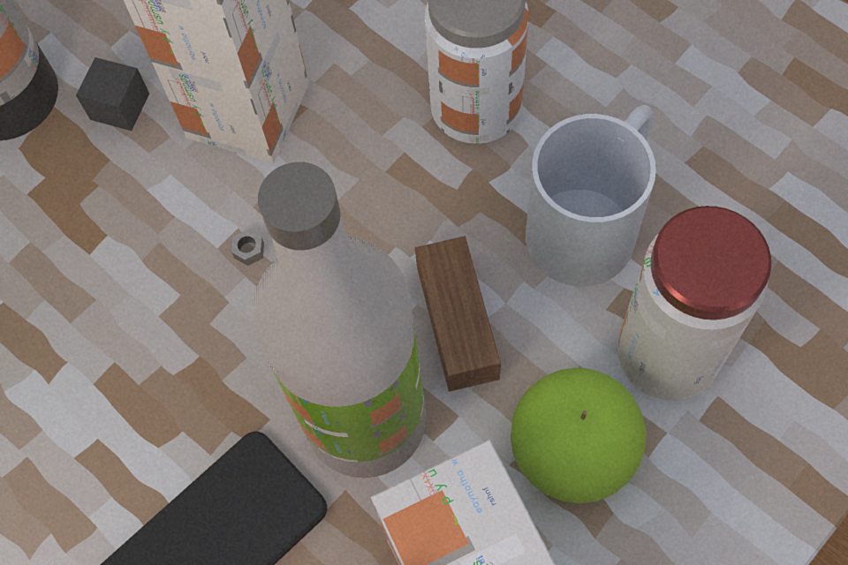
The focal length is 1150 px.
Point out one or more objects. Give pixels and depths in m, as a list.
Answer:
- bottle (337, 329): 0.506 m
- mug (589, 185): 0.761 m

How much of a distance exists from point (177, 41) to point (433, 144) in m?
0.195

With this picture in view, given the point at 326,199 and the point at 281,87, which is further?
the point at 281,87

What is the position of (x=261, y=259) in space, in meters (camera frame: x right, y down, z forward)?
(-0.108, -0.016, 0.761)

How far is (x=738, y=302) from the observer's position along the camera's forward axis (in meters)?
0.577

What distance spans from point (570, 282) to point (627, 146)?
0.098 meters

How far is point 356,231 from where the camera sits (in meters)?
0.766

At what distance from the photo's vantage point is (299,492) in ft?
2.266

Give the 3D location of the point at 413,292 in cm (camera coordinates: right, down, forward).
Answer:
(-0.7, 0.7, 74.8)

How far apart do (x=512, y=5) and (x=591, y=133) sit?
0.298 ft

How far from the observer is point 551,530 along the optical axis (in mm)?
684

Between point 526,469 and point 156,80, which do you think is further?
point 156,80

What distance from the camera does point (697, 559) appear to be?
2.211 feet

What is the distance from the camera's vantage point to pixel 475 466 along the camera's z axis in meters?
0.565

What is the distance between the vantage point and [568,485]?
64.0cm

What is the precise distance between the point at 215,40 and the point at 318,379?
0.782ft

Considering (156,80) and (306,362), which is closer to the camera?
(306,362)

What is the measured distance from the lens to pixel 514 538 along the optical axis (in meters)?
0.550
